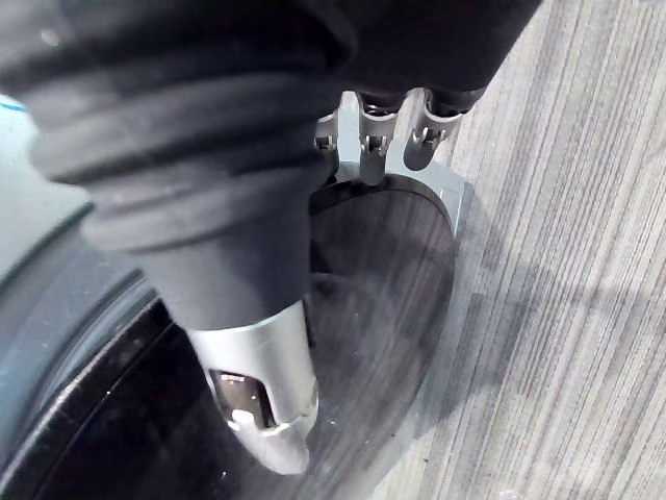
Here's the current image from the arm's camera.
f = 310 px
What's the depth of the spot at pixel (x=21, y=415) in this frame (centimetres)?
10.7 cm.

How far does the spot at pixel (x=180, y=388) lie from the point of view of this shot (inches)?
5.0 in.

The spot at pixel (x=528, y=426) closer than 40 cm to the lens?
No.

